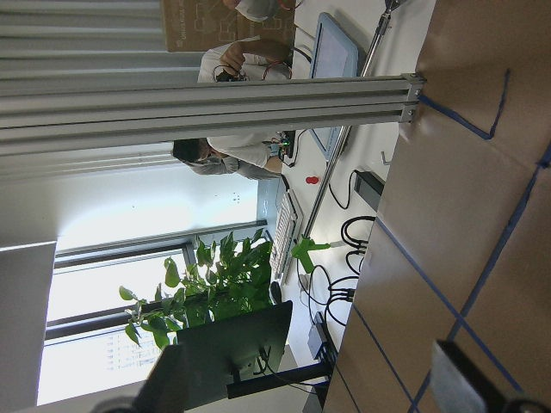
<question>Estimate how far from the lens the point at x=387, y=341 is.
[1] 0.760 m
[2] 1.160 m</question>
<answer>1</answer>
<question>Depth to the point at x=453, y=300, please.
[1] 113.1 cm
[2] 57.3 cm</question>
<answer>2</answer>
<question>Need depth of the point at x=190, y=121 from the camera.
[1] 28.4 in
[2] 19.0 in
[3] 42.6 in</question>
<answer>2</answer>
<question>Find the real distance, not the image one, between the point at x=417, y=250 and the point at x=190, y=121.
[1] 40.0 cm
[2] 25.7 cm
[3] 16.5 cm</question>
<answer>1</answer>
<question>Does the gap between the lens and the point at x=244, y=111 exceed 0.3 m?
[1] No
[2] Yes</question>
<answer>2</answer>
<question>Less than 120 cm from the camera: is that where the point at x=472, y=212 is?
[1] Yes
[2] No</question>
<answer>1</answer>
